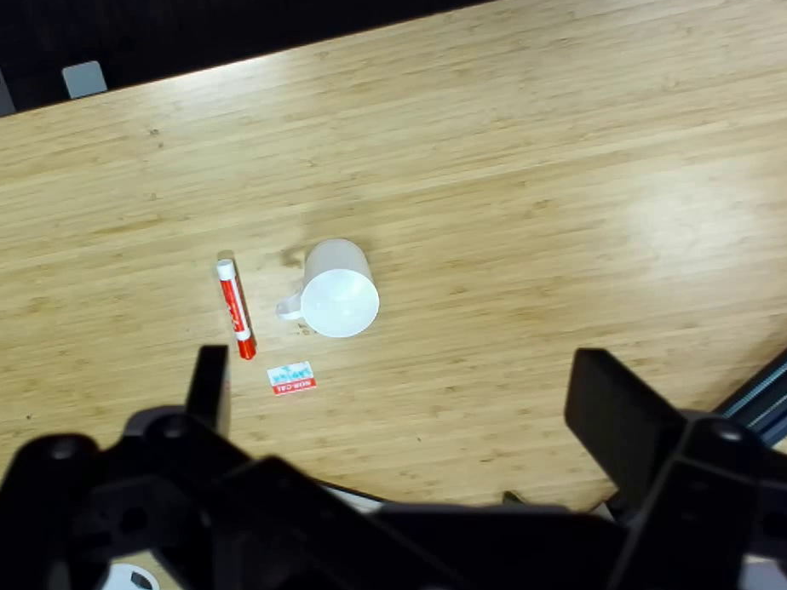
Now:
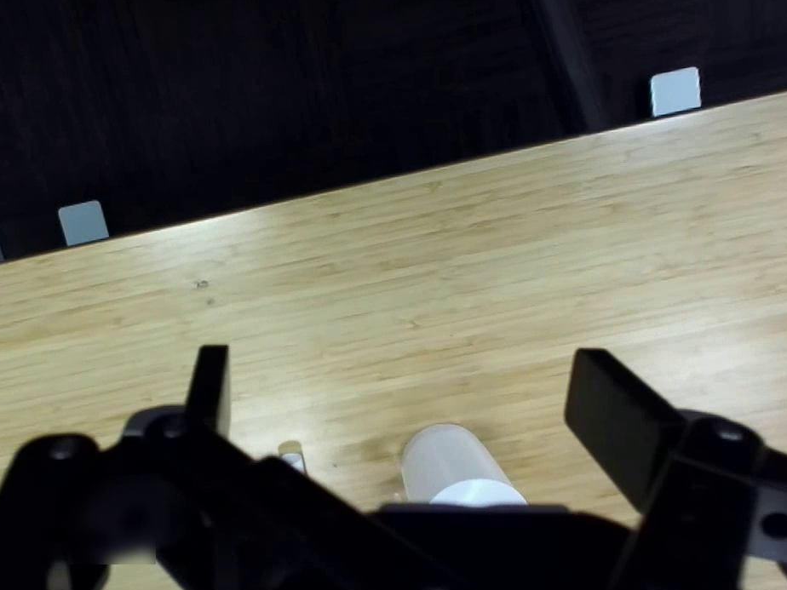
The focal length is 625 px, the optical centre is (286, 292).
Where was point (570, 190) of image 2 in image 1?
[426, 58]
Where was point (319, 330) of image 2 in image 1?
[242, 167]
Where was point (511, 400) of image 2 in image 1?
[387, 222]
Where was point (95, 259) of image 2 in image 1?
[74, 112]
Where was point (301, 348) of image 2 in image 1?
[230, 181]
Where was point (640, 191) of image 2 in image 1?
[480, 59]
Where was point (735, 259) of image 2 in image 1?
[554, 113]
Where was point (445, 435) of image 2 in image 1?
[336, 247]
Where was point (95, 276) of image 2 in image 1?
[75, 125]
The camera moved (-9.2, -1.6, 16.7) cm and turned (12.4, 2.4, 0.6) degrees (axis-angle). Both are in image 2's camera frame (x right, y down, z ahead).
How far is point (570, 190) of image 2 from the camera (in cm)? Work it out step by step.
Match in image 1: (426, 58)
Lens distortion: small
Corrected for the turn = (426, 58) rotated by (-12.4, -2.4, -0.6) degrees = (390, 203)
Parallax in x = 390 − 570 = -180 px
Pixels from centre = 390 − 286 = 104 px
Depth = (focal length × move right − pixels from centre × move ahead) / parallax = (625 × (-9.2) − 104 × 16.7) / (-180) = (-5750 − 1736.8) / (-180) = -7486.8 / (-180) = 41.6 cm
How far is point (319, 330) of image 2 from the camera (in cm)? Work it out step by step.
Match in image 1: (242, 167)
Lens distortion: small
Corrected for the turn = (242, 167) rotated by (-12.4, -2.4, -0.6) degrees = (216, 304)
Parallax in x = 216 − 319 = -103 px
Pixels from centre = 216 − 286 = -70 px
Depth = (focal length × move right − pixels from centre × move ahead) / parallax = (625 × (-9.2) − (-70) × 16.7) / (-103) = (-5750 − (-1169)) / (-103) = -4581 / (-103) = 44.5 cm
